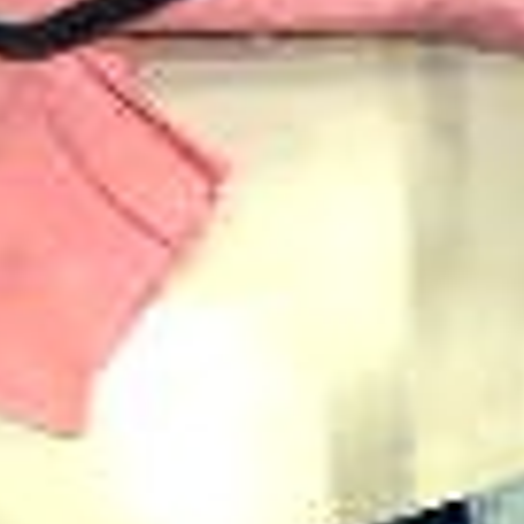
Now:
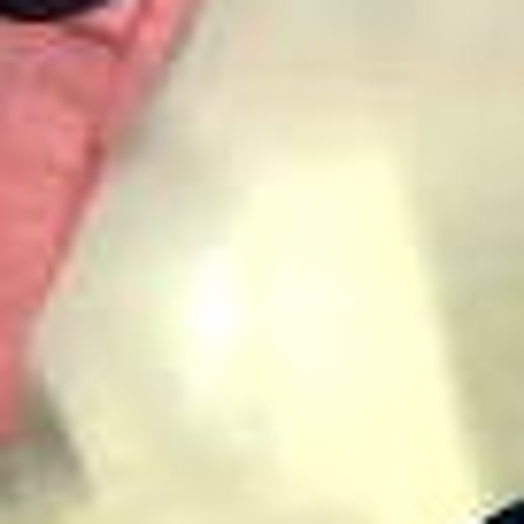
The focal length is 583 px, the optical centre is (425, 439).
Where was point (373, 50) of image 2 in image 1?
[301, 256]
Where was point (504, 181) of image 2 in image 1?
[369, 336]
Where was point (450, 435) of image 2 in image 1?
[316, 483]
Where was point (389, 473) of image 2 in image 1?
[275, 499]
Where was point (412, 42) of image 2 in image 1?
[324, 252]
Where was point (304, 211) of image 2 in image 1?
[249, 343]
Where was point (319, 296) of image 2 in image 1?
[250, 390]
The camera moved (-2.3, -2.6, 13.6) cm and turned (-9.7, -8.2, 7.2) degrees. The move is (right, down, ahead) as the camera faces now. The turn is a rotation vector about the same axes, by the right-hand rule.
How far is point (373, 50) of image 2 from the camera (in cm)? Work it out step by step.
In image 1: (301, 256)
Lens distortion: too large to triangulate
Depth ≈ 15.3 cm
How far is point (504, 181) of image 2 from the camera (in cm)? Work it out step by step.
In image 1: (369, 336)
Lens distortion: too large to triangulate
Depth ≈ 19.0 cm
